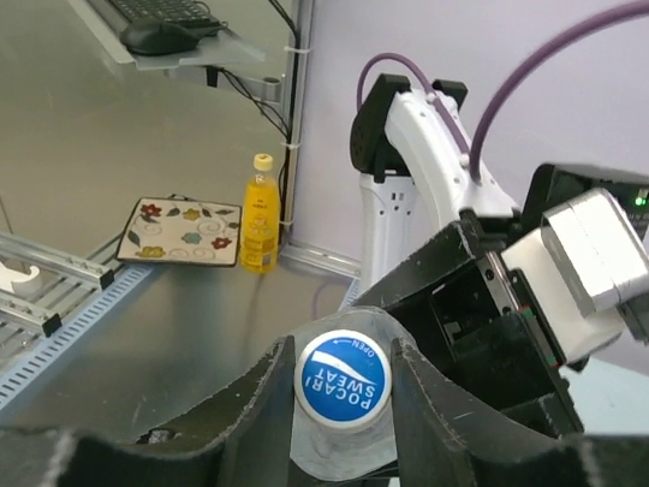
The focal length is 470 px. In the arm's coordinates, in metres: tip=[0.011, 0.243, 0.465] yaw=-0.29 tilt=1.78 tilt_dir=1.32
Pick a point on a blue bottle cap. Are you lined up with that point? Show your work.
Blue bottle cap: pixel (344, 367)
Going straight down, the gripper lands: below the picture
Gap right in the picture ≈ 0.000 m
Gap up in the picture ≈ -0.013 m, after correcting for the viewing angle (in raw pixels, the point is above the landing spot)
Picture right, in the arm's axes = (cos(yaw), sin(yaw)) = (cos(-0.29), sin(-0.29)) = (0.958, -0.286)
Picture up, in the arm's axes = (-sin(yaw), cos(yaw)) = (0.286, 0.958)
Move = gap right × picture right + gap up × picture up = 0.000 × (0.958, -0.286) + (-0.013) × (0.286, 0.958) = (-0.004, -0.012) m
Target = tip + move = (0.011, 0.243) + (-0.004, -0.012) = (0.007, 0.231) m
Distance to move = √((-0.004)² + (-0.012)²) = 0.013 m
Lined up (within 0.02 m)? 0.013 < 0.02, so yes
